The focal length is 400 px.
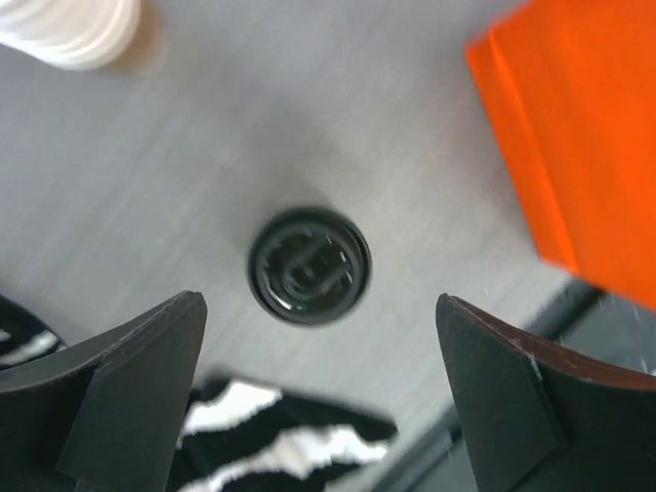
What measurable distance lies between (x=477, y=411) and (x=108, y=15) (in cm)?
27.1

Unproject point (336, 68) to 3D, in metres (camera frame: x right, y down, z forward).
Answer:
(0.007, -0.154, 0.344)

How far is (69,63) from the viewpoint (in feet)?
0.837

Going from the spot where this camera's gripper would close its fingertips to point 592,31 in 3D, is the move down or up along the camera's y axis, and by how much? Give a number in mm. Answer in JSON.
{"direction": "up", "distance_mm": 128}

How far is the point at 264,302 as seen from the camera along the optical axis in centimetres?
28.6

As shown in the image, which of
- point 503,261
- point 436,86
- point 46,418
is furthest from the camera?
point 503,261

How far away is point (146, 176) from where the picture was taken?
1.173 ft

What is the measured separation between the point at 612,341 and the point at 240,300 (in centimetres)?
38.0

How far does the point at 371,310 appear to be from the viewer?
39.3cm

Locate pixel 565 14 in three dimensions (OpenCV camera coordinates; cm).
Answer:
(12.7, -12.5, 21.3)

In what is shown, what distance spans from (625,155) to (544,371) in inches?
7.99

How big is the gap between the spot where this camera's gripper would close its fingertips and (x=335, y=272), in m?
0.128

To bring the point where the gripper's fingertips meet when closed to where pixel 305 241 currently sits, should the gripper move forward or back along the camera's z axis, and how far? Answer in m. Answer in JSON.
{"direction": "forward", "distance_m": 0.122}

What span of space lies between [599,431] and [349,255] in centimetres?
21.3

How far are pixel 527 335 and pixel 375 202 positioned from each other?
28.1cm

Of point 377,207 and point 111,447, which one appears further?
point 377,207

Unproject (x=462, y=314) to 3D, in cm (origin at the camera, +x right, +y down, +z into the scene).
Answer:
(4.0, 2.0, 12.1)

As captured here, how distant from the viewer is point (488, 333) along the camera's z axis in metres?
0.102

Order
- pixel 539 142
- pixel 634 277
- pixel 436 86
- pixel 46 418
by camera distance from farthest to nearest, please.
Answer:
pixel 436 86, pixel 539 142, pixel 634 277, pixel 46 418

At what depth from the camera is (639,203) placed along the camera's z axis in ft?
0.747

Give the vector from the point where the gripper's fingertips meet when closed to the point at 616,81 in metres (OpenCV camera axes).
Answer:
(0.149, -0.103, 0.052)

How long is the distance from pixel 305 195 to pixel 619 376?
0.313m

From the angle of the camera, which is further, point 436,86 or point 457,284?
point 457,284

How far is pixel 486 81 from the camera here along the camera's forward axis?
332 millimetres

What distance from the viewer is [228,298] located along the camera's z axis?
0.385m

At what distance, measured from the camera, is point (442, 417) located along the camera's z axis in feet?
1.411

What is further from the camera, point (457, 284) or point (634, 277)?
point (457, 284)
